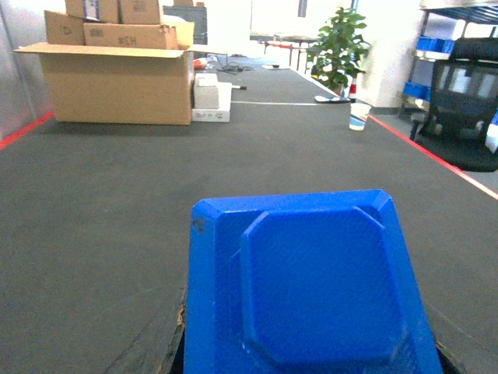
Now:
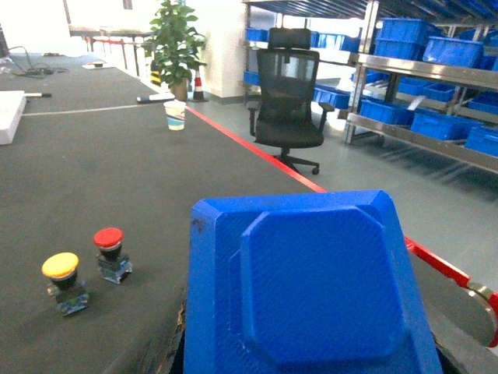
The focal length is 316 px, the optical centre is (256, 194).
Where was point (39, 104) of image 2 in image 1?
[239, 94]
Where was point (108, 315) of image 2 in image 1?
hidden
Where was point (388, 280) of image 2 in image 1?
on the gripper
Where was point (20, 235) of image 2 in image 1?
[253, 189]
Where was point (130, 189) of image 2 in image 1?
[326, 172]
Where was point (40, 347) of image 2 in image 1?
hidden
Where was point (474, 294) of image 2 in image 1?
out of view
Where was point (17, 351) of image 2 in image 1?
hidden
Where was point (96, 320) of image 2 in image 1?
hidden
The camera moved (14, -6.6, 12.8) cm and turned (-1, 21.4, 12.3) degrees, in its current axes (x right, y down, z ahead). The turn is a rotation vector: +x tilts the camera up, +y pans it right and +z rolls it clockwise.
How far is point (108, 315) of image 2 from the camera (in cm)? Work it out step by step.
In image 1: hidden, so can't triangulate
Depth ≈ 41.3 cm
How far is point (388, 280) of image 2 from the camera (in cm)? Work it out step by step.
In image 1: it moves with the camera, so can't triangulate
Depth ≈ 6.3 cm
